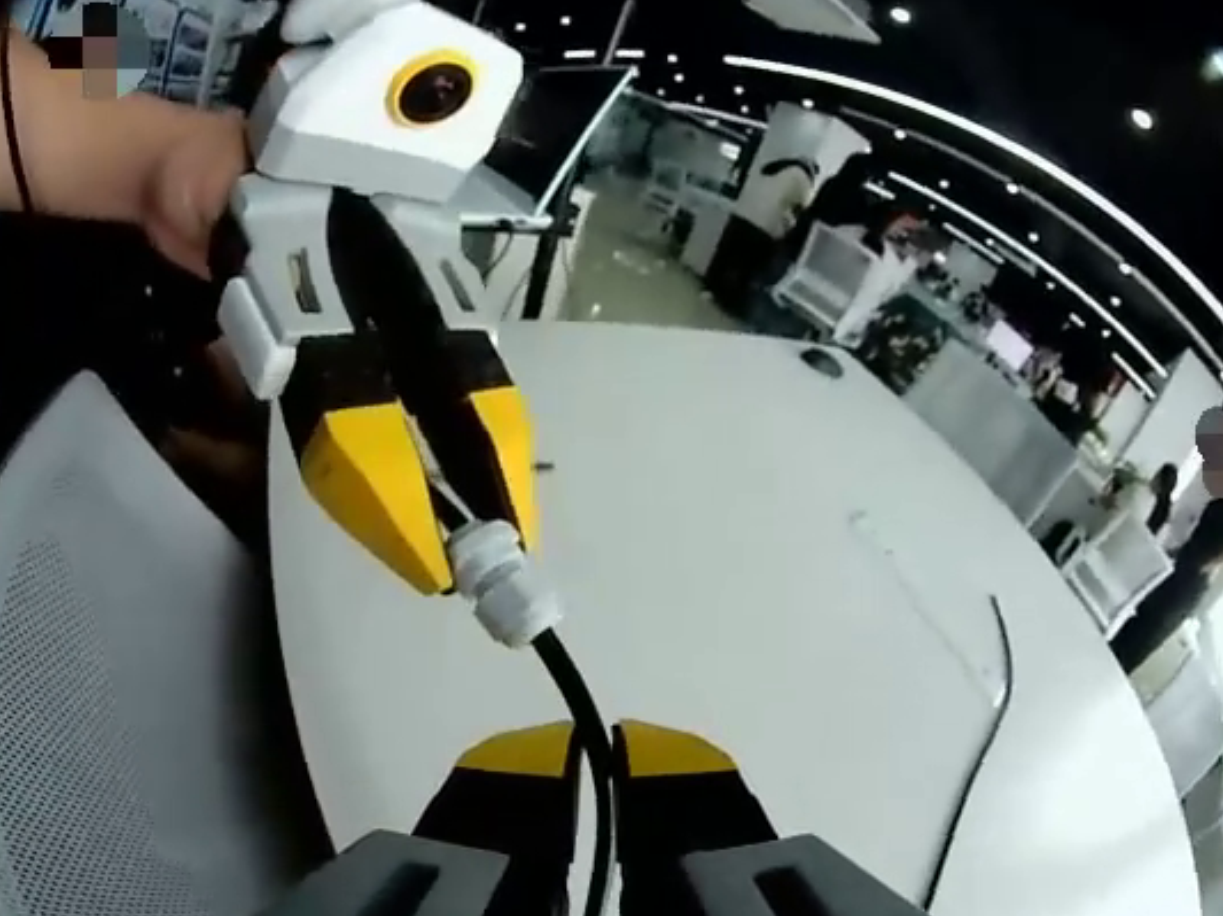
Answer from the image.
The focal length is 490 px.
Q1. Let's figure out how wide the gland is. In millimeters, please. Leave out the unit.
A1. 17

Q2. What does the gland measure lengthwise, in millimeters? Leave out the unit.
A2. 32

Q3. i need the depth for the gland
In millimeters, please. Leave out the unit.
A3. 111

